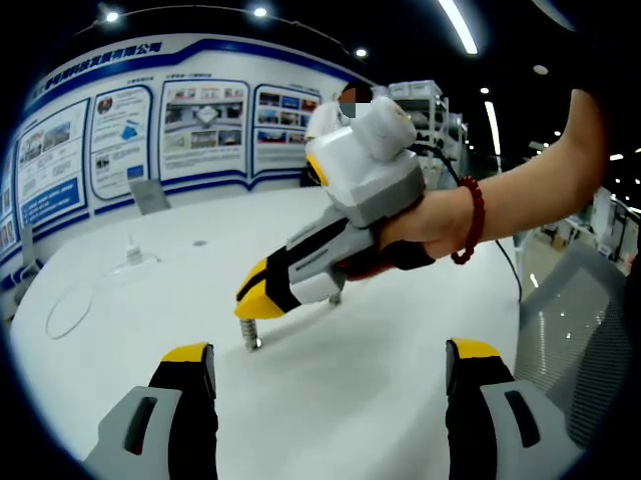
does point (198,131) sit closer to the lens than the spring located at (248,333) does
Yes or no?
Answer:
No.
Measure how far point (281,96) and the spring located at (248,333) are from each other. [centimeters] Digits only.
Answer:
268.5
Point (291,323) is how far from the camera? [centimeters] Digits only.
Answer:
23.8
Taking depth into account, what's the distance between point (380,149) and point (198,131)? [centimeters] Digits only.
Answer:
223.7
